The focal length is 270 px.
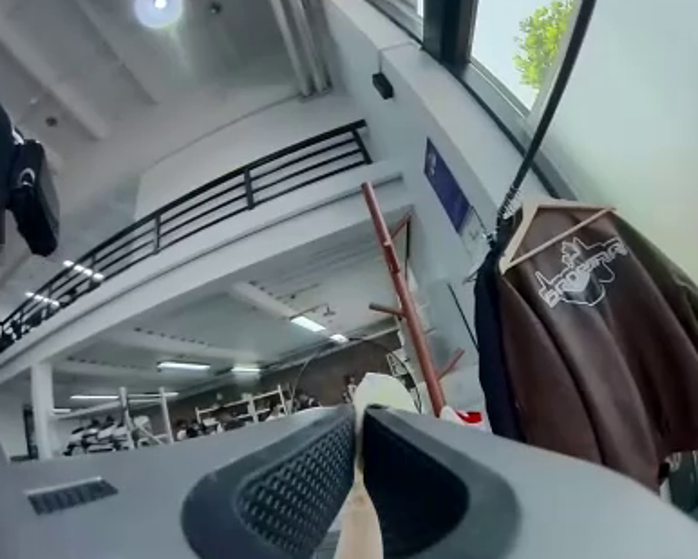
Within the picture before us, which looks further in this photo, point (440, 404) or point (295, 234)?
point (295, 234)

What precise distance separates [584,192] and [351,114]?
2.89 metres

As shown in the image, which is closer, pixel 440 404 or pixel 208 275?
pixel 440 404

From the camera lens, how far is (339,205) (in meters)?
2.29

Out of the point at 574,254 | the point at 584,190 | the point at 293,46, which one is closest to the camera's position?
the point at 574,254

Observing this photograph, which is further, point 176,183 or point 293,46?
point 176,183

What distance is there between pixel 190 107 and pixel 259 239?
311.6cm

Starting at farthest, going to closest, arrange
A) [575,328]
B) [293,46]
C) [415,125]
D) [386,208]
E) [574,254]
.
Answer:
[293,46] → [386,208] → [415,125] → [574,254] → [575,328]

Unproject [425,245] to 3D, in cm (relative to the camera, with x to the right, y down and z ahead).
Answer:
(66.6, -29.7, 230.3)

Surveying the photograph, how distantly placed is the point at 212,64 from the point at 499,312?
15.991ft

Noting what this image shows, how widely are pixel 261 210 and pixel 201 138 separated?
2353mm

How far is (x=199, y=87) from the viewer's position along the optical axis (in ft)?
11.49

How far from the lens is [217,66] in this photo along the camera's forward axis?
129.30 inches

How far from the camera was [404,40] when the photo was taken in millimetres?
1379

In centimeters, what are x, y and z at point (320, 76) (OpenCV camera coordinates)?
(-39.5, -266.8, 309.9)

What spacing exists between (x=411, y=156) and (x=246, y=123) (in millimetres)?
2863

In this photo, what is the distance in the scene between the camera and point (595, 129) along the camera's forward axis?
64.5 centimetres

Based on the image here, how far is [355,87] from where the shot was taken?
2487mm

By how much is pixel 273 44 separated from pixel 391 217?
3440 mm

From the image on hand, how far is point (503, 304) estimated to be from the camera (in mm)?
580

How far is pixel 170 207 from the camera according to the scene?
3.01m

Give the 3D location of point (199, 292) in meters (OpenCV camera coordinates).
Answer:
(-1.414, 0.125, 2.431)

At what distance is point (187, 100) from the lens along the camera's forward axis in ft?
11.65
